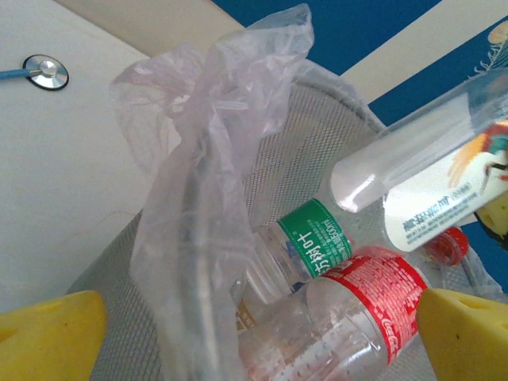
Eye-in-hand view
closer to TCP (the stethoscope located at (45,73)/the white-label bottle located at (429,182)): The white-label bottle
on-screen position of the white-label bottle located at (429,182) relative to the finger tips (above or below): Above
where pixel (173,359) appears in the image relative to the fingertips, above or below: Below
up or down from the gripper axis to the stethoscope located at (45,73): Up
